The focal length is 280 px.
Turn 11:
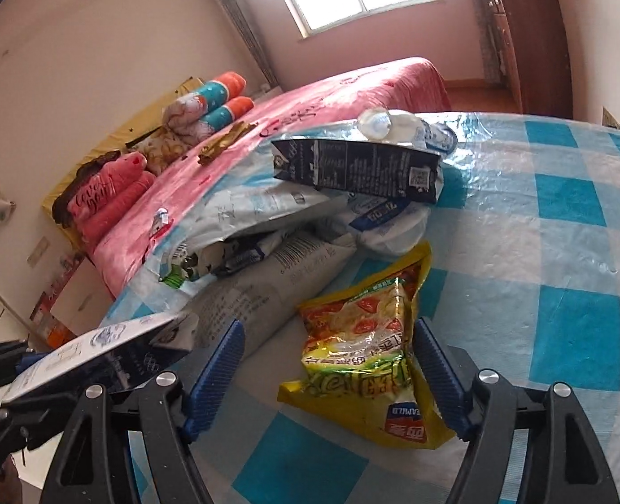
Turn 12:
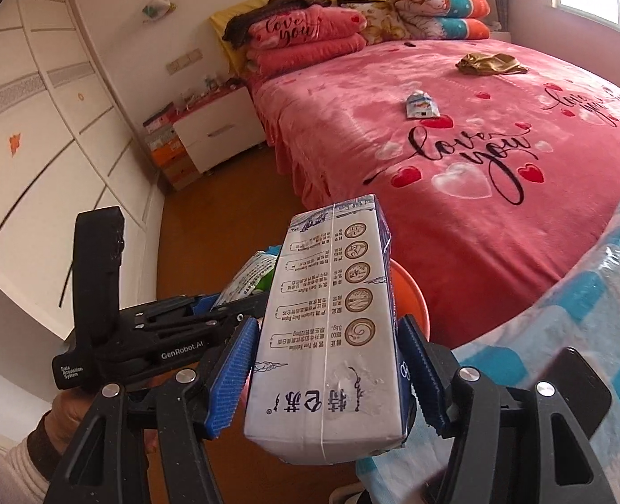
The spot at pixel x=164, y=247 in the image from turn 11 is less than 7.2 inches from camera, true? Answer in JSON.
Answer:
{"result": false}
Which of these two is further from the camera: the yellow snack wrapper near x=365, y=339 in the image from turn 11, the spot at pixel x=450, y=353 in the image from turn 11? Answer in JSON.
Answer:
{"result": "yellow snack wrapper near x=365, y=339 in the image from turn 11"}
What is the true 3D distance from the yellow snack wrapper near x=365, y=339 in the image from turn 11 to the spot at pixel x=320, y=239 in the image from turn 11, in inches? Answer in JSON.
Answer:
{"result_in": 3.0}
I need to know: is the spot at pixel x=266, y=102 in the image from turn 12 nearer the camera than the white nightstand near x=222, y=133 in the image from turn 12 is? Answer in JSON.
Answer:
{"result": true}
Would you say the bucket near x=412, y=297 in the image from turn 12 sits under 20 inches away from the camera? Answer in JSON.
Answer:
{"result": true}
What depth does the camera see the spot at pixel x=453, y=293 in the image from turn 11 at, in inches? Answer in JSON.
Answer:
{"result_in": 5.3}
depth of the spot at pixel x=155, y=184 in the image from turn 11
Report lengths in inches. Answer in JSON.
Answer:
{"result_in": 61.8}
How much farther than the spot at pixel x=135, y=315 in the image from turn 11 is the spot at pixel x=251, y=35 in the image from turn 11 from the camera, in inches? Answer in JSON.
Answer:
{"result_in": 79.6}
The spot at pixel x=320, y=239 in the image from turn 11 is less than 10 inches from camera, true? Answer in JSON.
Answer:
{"result": true}
